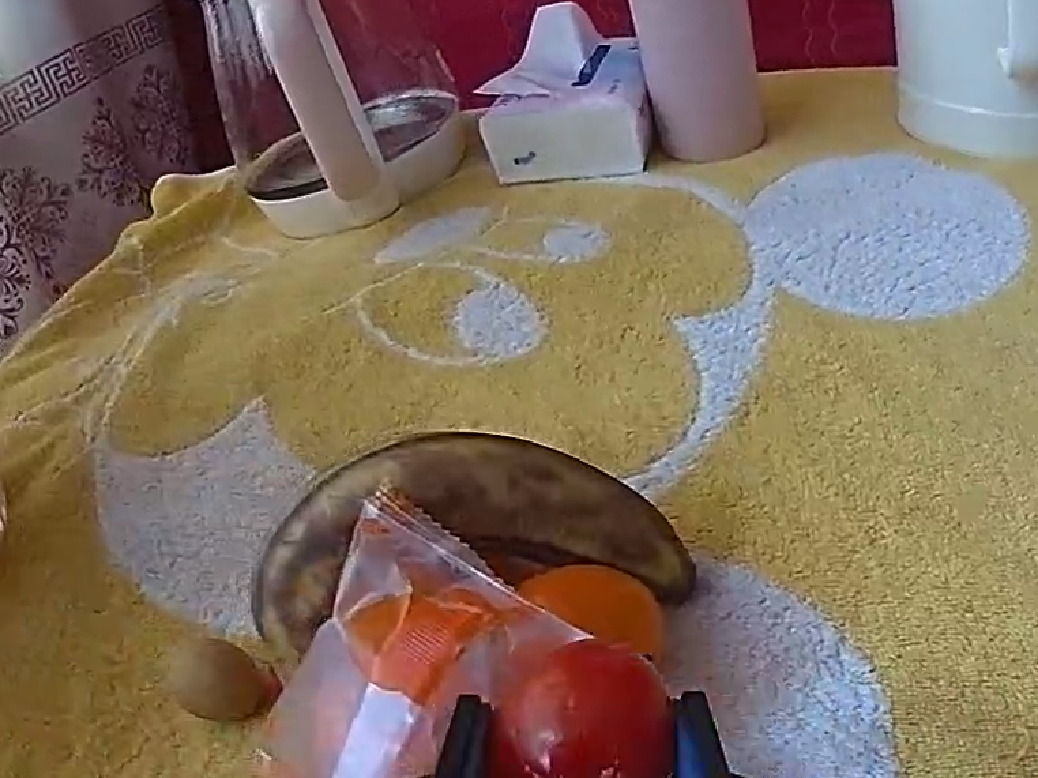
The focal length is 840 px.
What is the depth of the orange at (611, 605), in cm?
20.5
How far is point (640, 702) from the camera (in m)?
0.110
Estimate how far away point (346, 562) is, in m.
0.179
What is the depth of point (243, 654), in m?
0.233
